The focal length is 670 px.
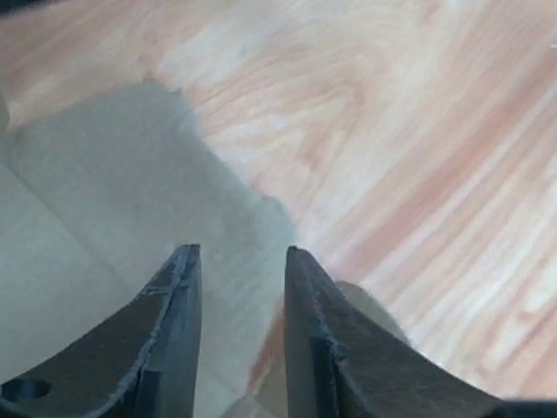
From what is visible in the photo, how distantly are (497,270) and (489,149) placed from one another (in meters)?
0.041

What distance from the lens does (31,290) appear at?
17.4 cm

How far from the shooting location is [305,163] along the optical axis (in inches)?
8.18

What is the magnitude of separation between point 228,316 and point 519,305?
0.322 feet

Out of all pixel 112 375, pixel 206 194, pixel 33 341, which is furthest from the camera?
pixel 206 194

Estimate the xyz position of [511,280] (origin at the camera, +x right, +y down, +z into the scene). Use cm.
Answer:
(7.6, 2.3, 22.4)

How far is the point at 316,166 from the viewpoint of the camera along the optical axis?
20.9 cm

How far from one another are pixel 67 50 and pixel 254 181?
0.219 feet

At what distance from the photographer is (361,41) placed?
0.733ft

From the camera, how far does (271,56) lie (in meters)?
0.211

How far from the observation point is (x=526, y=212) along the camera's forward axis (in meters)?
0.231

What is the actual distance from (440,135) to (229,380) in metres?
0.106

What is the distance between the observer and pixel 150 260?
7.31 inches

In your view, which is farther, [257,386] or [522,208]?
[522,208]

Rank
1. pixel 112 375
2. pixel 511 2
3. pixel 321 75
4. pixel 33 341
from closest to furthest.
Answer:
pixel 112 375
pixel 33 341
pixel 321 75
pixel 511 2

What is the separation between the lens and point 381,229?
0.212 metres

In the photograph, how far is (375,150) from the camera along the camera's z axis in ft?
0.711

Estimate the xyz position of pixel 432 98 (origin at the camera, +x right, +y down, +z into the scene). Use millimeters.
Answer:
(52, -38, 228)

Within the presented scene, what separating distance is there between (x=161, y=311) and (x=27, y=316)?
8.4cm

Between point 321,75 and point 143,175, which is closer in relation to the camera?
point 143,175

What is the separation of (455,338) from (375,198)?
50 mm

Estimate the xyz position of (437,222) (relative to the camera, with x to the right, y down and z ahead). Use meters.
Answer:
(0.051, 0.004, 0.219)

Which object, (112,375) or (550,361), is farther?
(550,361)
